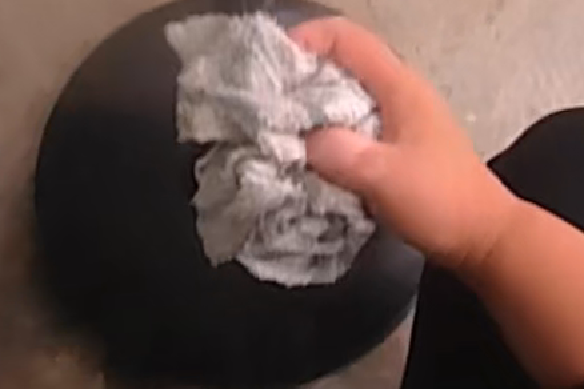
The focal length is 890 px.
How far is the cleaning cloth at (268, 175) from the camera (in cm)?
44.0
